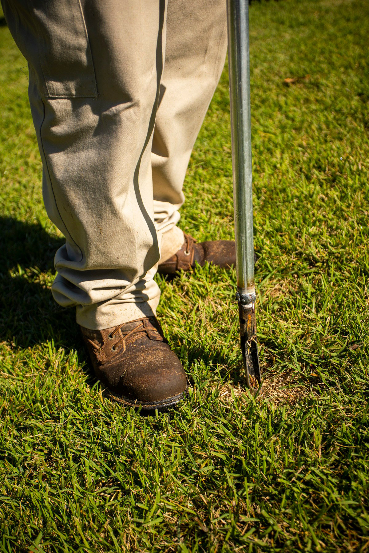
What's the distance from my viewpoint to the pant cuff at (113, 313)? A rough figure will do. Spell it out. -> Sixty-nine centimetres.
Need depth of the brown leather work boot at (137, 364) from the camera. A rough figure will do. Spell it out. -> Sixty-seven centimetres.
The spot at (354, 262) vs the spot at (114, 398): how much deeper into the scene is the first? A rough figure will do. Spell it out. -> Thirteen centimetres.
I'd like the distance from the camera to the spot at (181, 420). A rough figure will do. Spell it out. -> Sixty-four centimetres.
